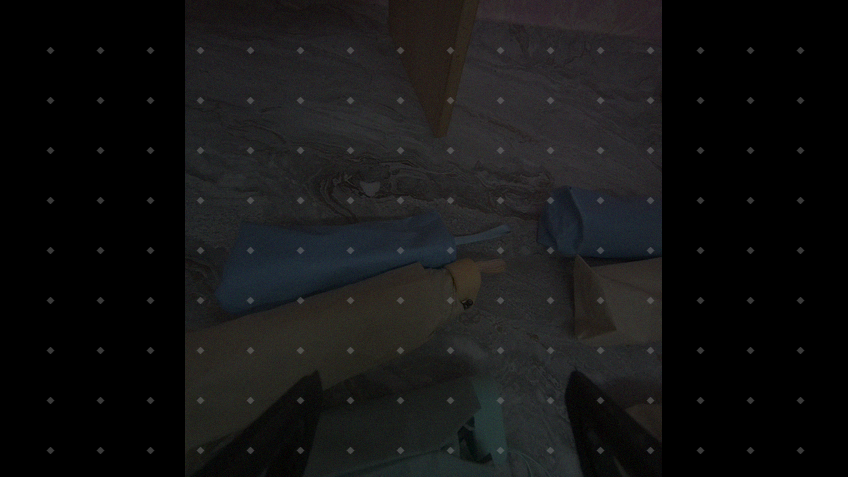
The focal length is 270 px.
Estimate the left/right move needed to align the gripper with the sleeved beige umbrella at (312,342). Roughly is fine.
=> 8 cm to the left
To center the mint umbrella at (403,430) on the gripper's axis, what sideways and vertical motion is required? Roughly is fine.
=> 2 cm to the left and 8 cm down
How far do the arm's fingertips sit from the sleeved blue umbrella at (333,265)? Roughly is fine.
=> 13 cm
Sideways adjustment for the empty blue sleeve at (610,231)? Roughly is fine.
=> 16 cm to the right
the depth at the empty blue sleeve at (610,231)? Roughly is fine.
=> 26 cm
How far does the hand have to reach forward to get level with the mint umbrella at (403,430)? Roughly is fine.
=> 3 cm
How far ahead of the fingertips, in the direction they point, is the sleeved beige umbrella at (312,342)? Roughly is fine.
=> 6 cm
